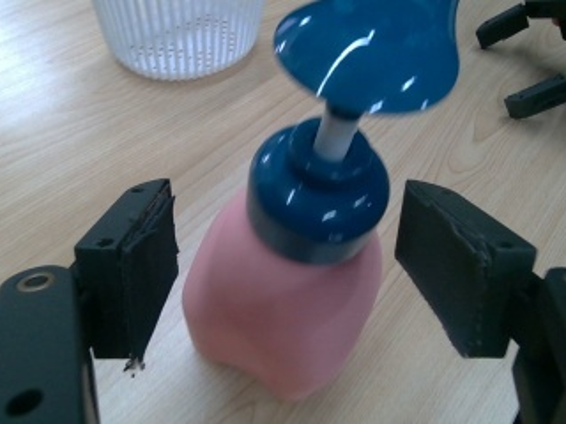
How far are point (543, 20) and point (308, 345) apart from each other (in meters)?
0.460

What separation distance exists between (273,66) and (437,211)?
0.267 metres

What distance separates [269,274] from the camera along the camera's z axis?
0.409ft

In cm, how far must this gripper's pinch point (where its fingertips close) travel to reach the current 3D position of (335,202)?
1.4

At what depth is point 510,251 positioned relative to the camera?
0.075 metres

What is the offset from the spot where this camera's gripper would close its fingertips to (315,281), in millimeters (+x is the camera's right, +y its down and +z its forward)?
(6, 16, 12)

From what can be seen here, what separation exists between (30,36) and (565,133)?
0.451m

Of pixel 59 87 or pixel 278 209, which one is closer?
pixel 278 209

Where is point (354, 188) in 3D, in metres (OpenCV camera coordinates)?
(0.018, -0.006, 0.100)

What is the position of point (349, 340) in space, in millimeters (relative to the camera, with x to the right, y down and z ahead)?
(25, 49, 147)

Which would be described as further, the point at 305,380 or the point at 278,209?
the point at 305,380

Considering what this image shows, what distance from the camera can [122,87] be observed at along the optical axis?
0.290 m

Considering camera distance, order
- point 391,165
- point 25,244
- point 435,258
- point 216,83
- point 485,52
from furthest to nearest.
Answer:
1. point 485,52
2. point 216,83
3. point 391,165
4. point 25,244
5. point 435,258

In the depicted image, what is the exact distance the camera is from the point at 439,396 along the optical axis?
0.199 m

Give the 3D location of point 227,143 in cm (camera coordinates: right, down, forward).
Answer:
(-4.0, -4.8, 27.1)

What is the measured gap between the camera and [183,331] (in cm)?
19.8

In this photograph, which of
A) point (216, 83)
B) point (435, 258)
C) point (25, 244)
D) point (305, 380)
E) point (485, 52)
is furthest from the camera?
point (485, 52)

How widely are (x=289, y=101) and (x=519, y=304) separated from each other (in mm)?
253

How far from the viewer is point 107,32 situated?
0.274 meters

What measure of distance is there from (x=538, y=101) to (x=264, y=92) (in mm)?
210

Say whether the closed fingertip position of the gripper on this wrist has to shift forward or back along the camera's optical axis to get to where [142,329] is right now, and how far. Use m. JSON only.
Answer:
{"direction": "back", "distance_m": 0.032}

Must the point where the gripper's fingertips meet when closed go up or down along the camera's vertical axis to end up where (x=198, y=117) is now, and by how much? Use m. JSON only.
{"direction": "up", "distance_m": 0.077}

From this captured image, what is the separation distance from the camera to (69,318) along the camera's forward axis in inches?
2.38

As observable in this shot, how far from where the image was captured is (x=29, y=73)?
28.6 cm

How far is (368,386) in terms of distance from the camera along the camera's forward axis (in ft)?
0.646

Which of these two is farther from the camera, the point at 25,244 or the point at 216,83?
the point at 216,83

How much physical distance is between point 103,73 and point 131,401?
0.799 feet
